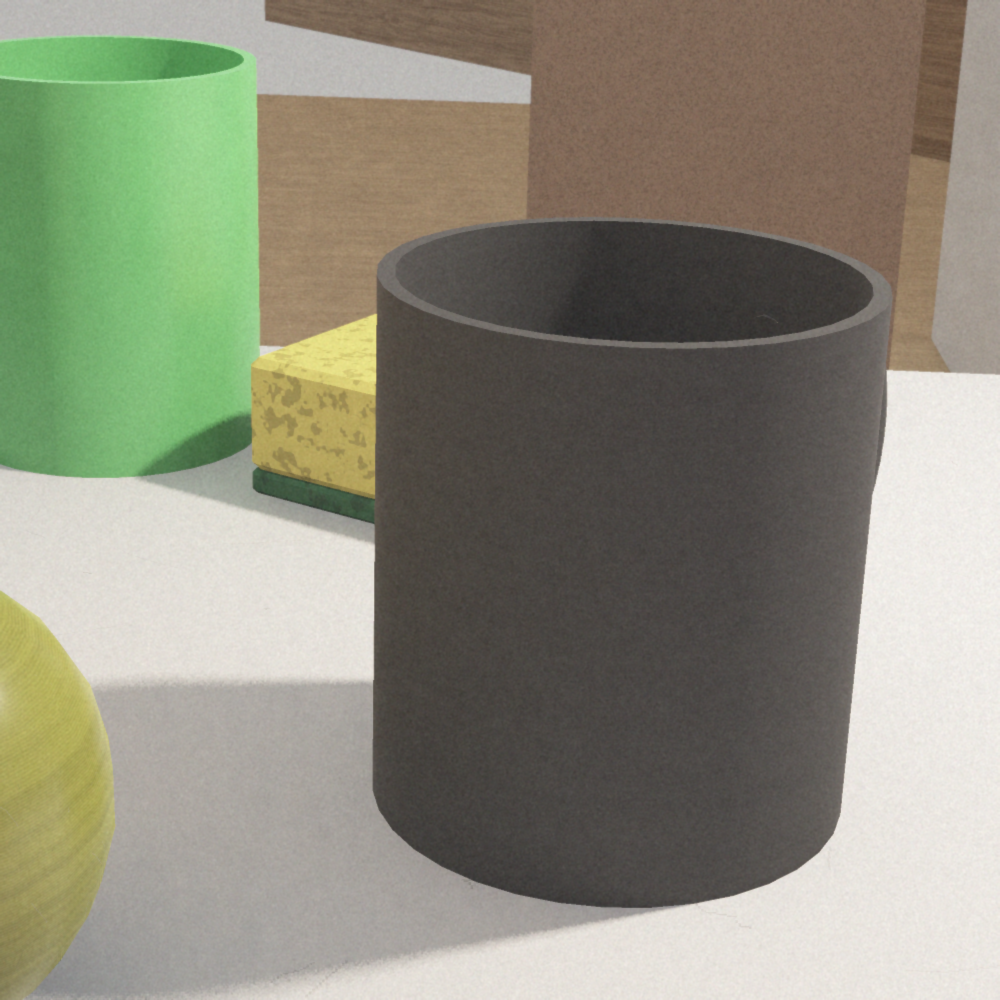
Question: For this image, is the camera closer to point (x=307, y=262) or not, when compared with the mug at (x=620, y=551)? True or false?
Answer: false

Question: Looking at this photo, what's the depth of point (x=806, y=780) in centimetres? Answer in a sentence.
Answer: Point (x=806, y=780) lies at roughly 34.0 cm from the camera.

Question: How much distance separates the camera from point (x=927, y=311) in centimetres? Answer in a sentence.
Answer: In this image, the depth of point (x=927, y=311) is roughly 311.3 cm.

